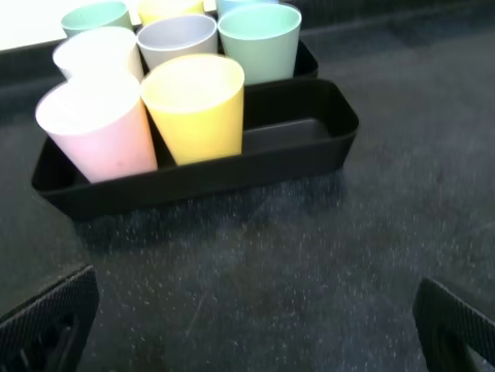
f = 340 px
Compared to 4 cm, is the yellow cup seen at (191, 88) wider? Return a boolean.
true

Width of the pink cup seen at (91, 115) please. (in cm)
6.6

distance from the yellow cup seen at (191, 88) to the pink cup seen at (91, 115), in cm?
8.8

